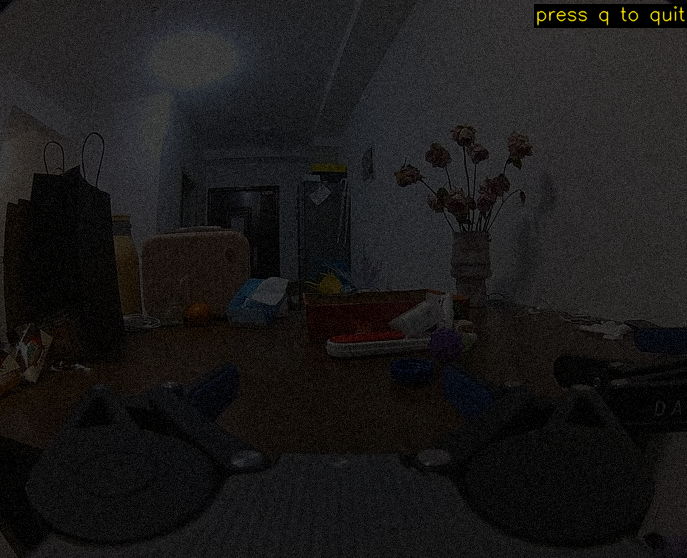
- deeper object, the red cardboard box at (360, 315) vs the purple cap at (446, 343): the red cardboard box
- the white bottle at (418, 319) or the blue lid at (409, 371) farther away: the white bottle
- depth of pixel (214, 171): 470.6 centimeters
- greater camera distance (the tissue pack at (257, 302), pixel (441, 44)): pixel (441, 44)
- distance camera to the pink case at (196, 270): 78.2 centimeters
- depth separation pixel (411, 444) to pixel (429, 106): 129.2 centimeters
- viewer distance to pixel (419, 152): 171.7 centimeters
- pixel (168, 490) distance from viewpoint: 4.3 centimeters
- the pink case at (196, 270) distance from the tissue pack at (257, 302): 23.0 centimeters
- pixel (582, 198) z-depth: 68.9 centimeters
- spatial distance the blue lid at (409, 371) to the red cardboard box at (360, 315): 23.6 centimeters
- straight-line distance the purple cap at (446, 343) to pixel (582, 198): 67.3 centimeters
